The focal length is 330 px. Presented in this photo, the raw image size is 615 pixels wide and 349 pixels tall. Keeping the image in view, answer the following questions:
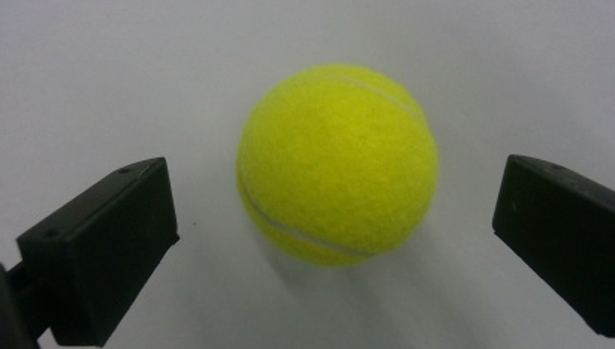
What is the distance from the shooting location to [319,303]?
0.138m

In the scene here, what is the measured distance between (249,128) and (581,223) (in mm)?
86

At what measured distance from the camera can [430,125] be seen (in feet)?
0.494

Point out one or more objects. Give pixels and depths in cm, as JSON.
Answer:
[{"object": "tennis ball", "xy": [337, 165], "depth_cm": 8.3}]

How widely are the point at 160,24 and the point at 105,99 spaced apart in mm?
46

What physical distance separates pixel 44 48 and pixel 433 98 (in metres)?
0.193

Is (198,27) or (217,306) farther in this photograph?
(198,27)

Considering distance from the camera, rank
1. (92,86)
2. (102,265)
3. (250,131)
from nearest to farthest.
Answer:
(102,265) → (250,131) → (92,86)

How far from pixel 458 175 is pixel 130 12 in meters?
0.180

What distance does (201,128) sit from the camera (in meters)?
0.153

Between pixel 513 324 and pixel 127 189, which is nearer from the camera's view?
pixel 127 189

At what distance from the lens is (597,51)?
0.154m

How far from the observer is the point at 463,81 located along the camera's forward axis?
0.154 meters

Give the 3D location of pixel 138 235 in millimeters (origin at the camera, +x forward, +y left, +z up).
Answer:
(75, 39, -14)

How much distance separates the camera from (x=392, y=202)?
3.39 inches

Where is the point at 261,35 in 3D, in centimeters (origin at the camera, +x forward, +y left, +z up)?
(16.1, 2.3, 6.9)

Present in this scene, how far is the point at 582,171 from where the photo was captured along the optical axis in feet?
0.474

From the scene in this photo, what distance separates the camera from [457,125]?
0.150 metres
